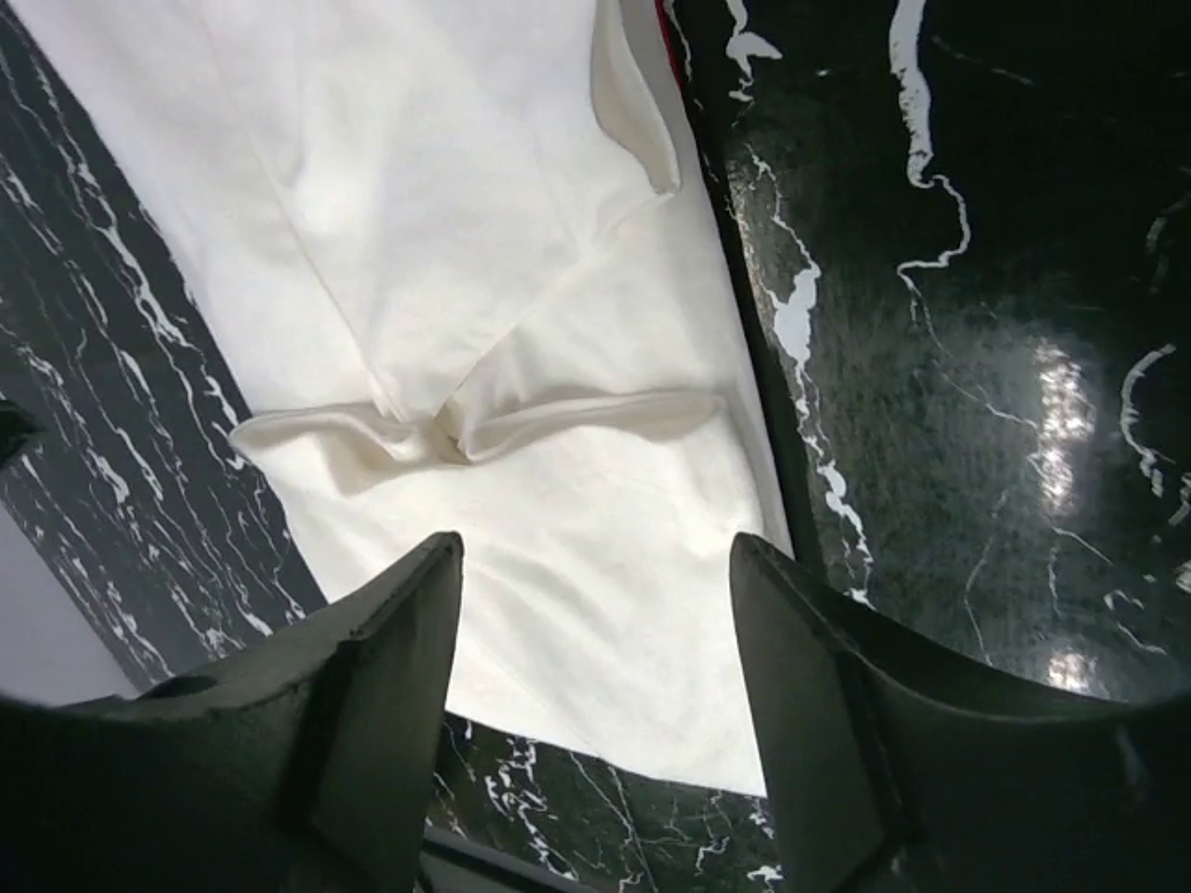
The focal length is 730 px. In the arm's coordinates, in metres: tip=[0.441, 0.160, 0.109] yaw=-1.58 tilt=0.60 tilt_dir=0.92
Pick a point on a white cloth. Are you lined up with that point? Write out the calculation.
White cloth: pixel (453, 268)
Spot straight below the gripper: (740, 389)
Error right in the picture: about -0.101 m
Error up in the picture: about 0.023 m
Picture right, in the arm's axes = (cos(yaw), sin(yaw)) = (cos(-1.58), sin(-1.58)) = (-0.009, -1.000)
Picture up, in the arm's axes = (-sin(yaw), cos(yaw)) = (1.000, -0.009)
Move = error right * picture right + error up * picture up = -0.101 * (-0.009, -1.000) + 0.023 * (1.000, -0.009) = (0.024, 0.101) m
Target = tip + move = (0.441, 0.160) + (0.024, 0.101) = (0.465, 0.261) m
Length of the move = sqrt(0.024^2 + 0.101^2) = 0.104 m
Lined up (within 0.02 m)? 0.104 >= 0.02, so no
